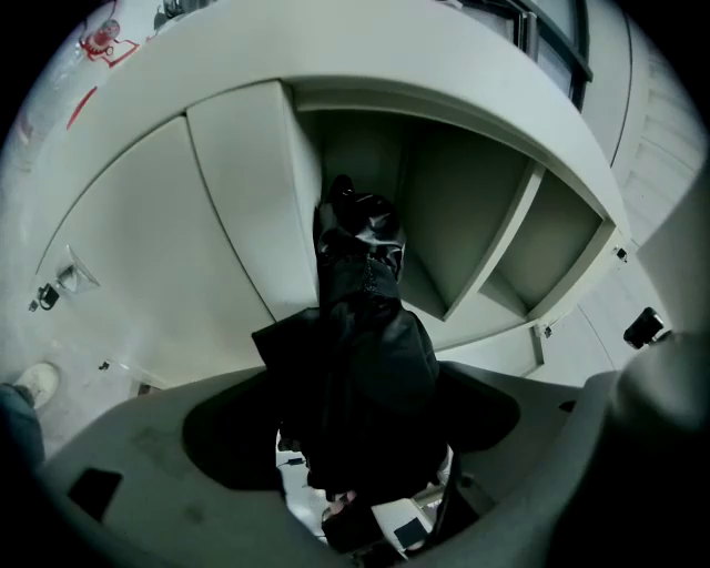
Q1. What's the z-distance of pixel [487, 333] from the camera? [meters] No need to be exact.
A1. I'd estimate 0.25 m.

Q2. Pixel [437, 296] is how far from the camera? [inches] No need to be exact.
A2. Somewhere near 12 in.

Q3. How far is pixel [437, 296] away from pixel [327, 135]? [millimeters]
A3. That's roughly 420 mm.

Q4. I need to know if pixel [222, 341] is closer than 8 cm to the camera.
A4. Nope

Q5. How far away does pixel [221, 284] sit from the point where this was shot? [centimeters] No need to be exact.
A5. Maybe 7 cm.

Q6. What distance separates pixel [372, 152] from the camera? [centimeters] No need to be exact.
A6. 35 cm.

